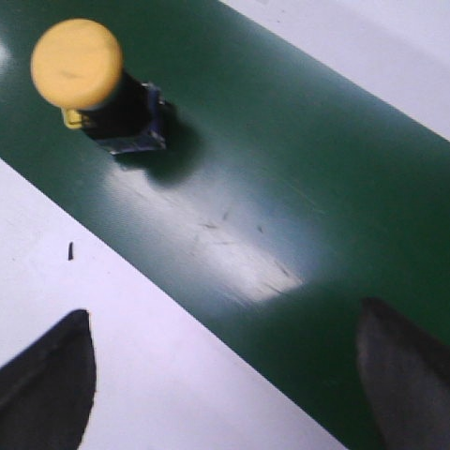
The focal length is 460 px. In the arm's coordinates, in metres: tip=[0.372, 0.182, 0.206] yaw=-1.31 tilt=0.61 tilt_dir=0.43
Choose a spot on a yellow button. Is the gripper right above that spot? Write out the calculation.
Yellow button: pixel (77, 61)
Where the gripper would land: (259, 334)
Error right in the picture ≈ -0.057 m
Error up in the picture ≈ 0.099 m
Picture right, in the arm's axes = (cos(yaw), sin(yaw)) = (cos(-1.31), sin(-1.31)) = (0.258, -0.966)
Picture up, in the arm's axes = (-sin(yaw), cos(yaw)) = (0.966, 0.258)
Move = error right × picture right + error up × picture up = -0.057 × (0.258, -0.966) + 0.099 × (0.966, 0.258) = (0.081, 0.081) m
Target = tip + move = (0.372, 0.182) + (0.081, 0.081) = (0.453, 0.263) m
Length of the move = √(0.081² + 0.081²) = 0.115 m
Lined up (within 0.02 m)? 0.115 ≥ 0.02, so no
